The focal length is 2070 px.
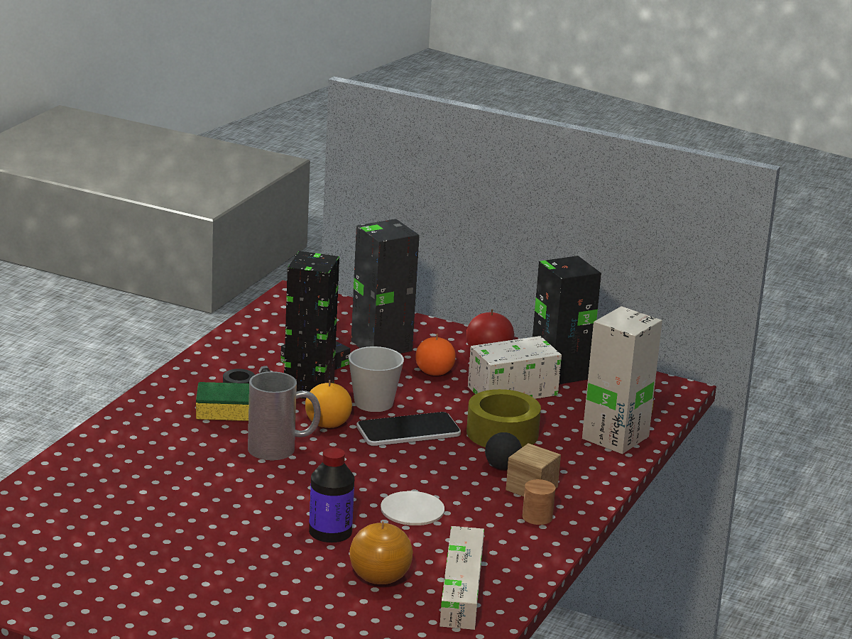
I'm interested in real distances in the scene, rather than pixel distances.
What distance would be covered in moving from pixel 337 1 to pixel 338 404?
11.595 ft

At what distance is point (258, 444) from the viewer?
9.895 ft

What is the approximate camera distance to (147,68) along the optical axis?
5773mm

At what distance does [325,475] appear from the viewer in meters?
2.790

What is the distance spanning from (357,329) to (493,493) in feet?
1.687

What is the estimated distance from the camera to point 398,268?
3.304 m

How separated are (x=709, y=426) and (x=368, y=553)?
3.429 ft

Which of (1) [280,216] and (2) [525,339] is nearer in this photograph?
(2) [525,339]

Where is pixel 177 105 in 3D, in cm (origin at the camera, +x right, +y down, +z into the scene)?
(-71.2, -61.4, 593.1)

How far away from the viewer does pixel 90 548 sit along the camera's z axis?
9.092 ft

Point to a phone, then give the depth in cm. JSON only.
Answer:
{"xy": [408, 429], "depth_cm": 311.8}

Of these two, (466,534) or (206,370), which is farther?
(206,370)

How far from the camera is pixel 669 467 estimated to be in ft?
11.895

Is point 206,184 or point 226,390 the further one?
point 206,184

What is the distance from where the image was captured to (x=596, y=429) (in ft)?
10.227

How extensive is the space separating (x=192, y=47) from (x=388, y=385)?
116.17 inches

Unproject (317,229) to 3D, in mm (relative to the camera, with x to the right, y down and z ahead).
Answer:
(-287, -236, 5435)

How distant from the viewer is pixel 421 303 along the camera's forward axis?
146.49 inches
